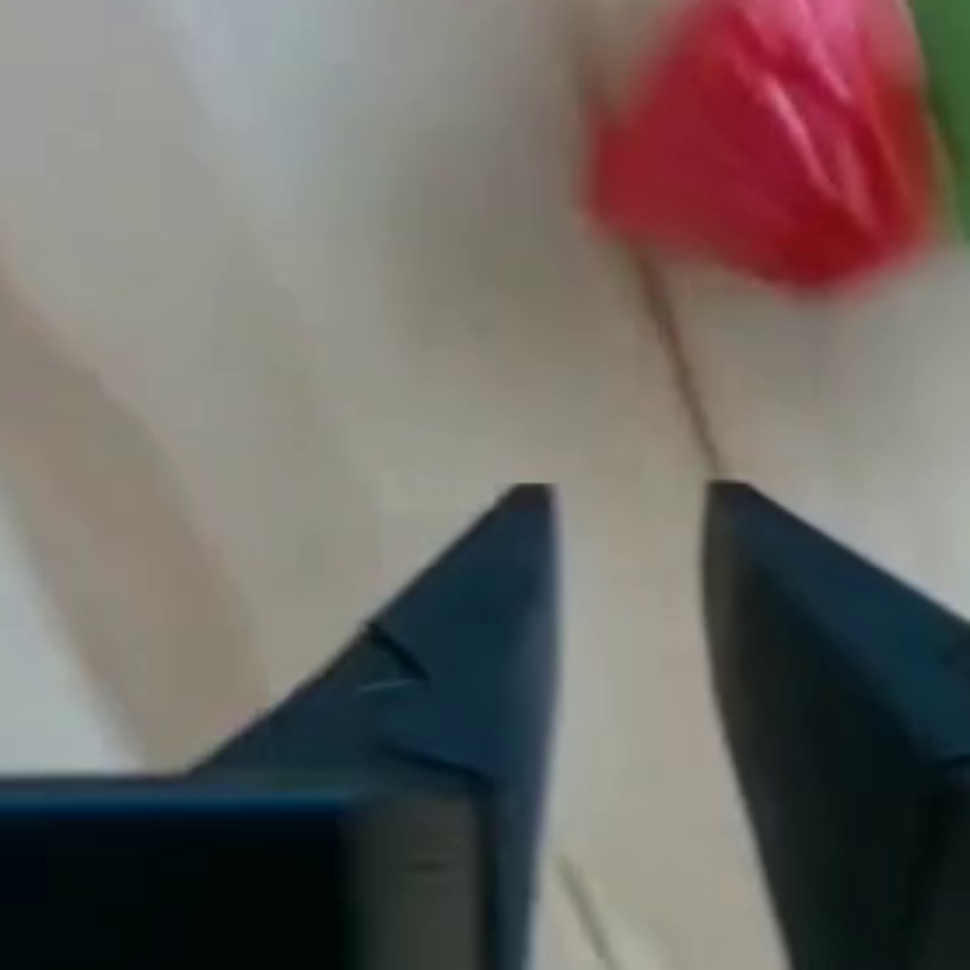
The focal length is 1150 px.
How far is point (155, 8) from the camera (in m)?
0.12
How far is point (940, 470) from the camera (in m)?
0.13
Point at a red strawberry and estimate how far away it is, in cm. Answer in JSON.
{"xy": [765, 166], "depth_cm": 10.5}
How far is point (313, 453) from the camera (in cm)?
13.2
